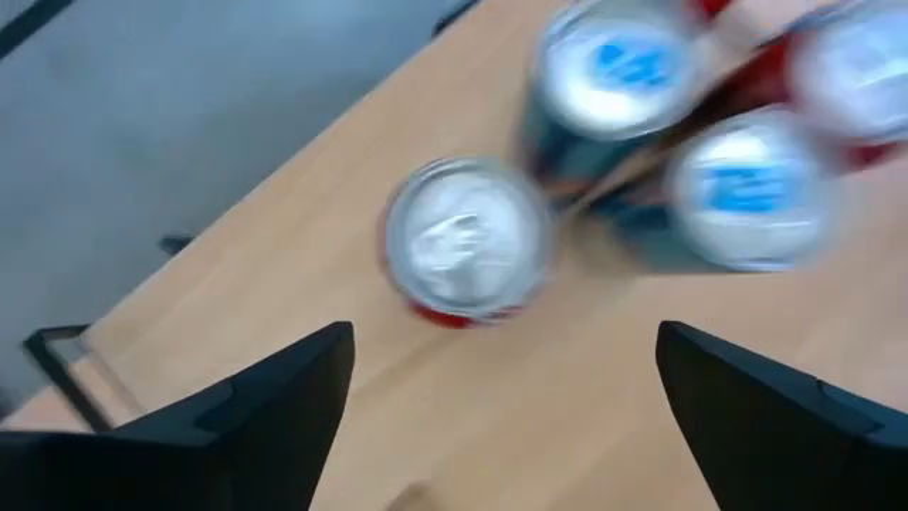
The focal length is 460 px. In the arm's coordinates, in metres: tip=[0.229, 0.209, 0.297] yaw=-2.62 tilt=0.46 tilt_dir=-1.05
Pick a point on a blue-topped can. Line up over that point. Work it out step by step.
Blue-topped can: pixel (616, 66)
Spot straight below the gripper: (477, 323)
Gap right in the image ≈ 0.040 m
Gap up in the image ≈ 0.083 m
Image right, in the arm's axes = (cos(yaw), sin(yaw)) = (cos(-2.62), sin(-2.62)) = (-0.867, -0.498)
Image up, in the arm's axes = (-sin(yaw), cos(yaw)) = (0.498, -0.867)
Move = gap right * image right + gap up * image up = 0.040 * (-0.867, -0.498) + 0.083 * (0.498, -0.867) = (0.007, -0.092) m
New position = tip + move = (0.229, 0.209) + (0.007, -0.092) = (0.236, 0.117) m
Distance to move = sqrt(0.007^2 + (-0.092)^2) = 0.092 m
Lined up before moving (within 0.02 m)? 0.092 >= 0.02, so no
